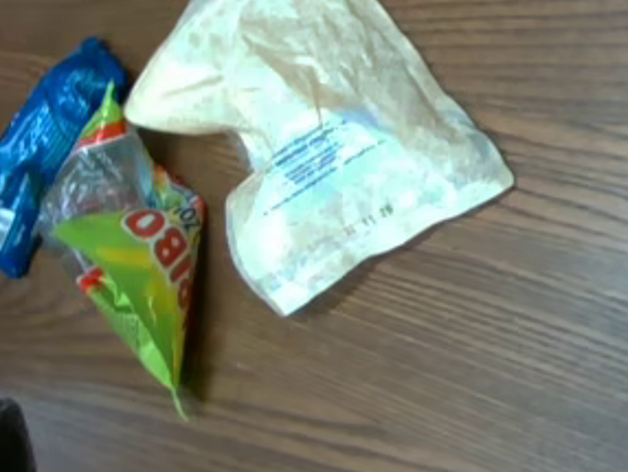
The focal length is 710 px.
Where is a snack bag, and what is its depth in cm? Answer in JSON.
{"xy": [121, 216], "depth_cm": 38.7}
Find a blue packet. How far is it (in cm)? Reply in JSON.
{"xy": [34, 145], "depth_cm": 45.3}
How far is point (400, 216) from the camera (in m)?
0.336
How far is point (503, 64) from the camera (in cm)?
33.8
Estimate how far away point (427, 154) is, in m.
0.326
